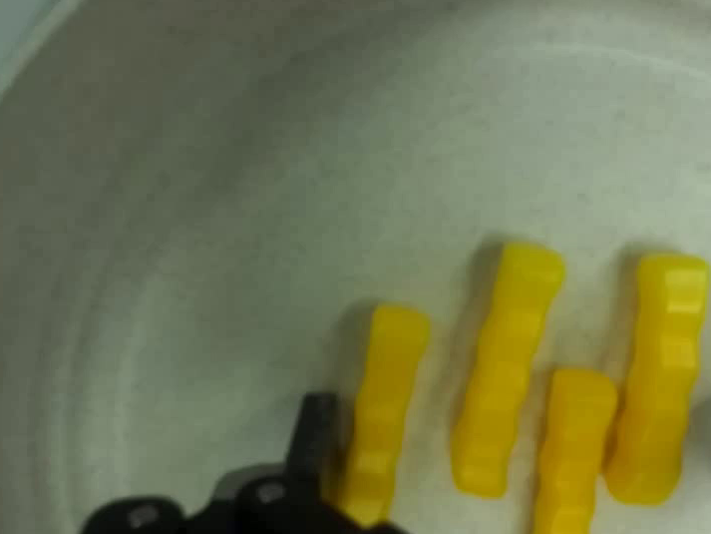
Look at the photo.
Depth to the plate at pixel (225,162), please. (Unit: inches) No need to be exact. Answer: I'd estimate 6 in.
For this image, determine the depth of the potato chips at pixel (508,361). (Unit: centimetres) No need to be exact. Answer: It's 15 cm away.
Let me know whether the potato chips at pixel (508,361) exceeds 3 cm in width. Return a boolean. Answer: false
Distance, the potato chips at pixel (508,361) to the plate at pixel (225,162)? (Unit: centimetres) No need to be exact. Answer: ~7 cm
